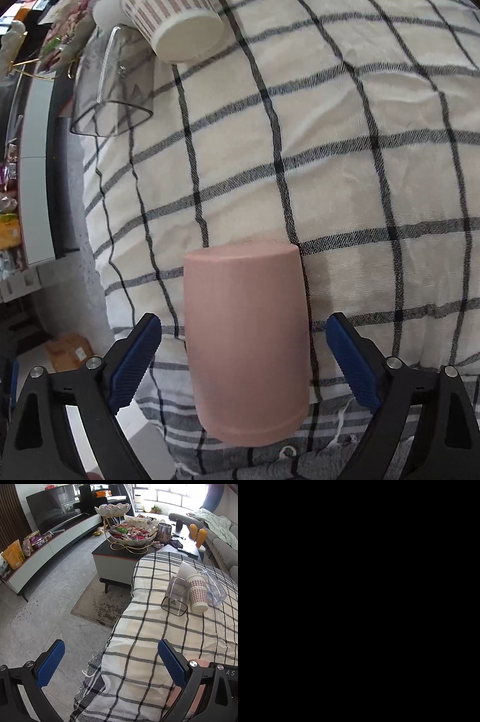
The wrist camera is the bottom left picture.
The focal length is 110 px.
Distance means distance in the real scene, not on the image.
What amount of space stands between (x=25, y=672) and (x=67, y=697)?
82.0 cm

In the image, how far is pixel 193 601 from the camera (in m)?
0.259

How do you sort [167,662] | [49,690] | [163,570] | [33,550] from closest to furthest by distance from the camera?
[167,662]
[163,570]
[49,690]
[33,550]

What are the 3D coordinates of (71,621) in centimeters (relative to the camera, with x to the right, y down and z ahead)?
(-37.9, 15.0, 83.3)

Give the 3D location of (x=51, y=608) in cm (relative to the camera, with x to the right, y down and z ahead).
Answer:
(-63.5, 4.5, 92.6)

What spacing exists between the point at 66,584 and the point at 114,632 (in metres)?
1.030

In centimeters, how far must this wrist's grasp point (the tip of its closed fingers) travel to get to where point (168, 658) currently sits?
7.0

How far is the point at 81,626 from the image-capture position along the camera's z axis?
2.643ft

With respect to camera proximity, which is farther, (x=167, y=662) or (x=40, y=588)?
(x=40, y=588)

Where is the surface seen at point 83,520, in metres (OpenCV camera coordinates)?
(-0.538, -1.325, 1.384)

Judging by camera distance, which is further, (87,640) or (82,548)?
(82,548)

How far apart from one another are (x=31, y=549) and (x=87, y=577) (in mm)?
775

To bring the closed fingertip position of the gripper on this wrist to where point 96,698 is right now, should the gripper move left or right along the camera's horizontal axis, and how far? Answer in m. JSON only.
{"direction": "left", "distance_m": 0.034}

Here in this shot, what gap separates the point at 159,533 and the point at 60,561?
132.3cm

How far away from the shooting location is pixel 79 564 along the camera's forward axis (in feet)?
4.161

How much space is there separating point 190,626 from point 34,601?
135.0 centimetres

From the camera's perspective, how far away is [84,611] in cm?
87.9

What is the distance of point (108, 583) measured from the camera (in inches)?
32.59

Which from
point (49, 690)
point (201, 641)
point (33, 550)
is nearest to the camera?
point (201, 641)

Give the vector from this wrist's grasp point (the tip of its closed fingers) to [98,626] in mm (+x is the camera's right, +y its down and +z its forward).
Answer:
(-144, 133, 671)

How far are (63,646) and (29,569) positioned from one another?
4.214ft

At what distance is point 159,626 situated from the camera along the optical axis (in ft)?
0.852

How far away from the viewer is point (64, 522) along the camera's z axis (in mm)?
1327

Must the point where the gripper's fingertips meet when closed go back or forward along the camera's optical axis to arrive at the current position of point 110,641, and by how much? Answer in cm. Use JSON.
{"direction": "forward", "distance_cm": 12.1}

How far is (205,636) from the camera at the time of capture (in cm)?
23.1

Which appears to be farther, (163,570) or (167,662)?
(163,570)

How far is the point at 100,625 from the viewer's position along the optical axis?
80.2 cm
